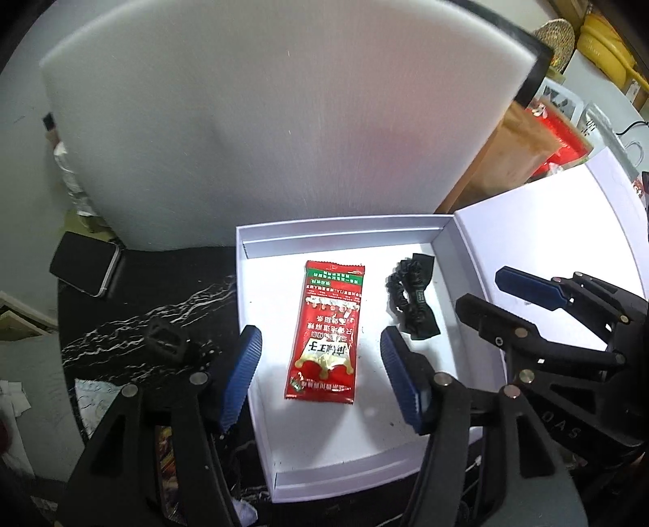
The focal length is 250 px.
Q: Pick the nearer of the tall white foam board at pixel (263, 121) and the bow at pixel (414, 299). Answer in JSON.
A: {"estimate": "tall white foam board"}
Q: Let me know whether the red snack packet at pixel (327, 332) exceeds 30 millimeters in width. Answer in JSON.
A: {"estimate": true}
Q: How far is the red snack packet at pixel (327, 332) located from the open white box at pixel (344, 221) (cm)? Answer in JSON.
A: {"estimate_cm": 10.7}
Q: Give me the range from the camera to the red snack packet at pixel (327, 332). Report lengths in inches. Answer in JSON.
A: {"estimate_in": 9.2}
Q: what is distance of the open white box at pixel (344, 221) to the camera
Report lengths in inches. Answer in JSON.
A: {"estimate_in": 9.3}
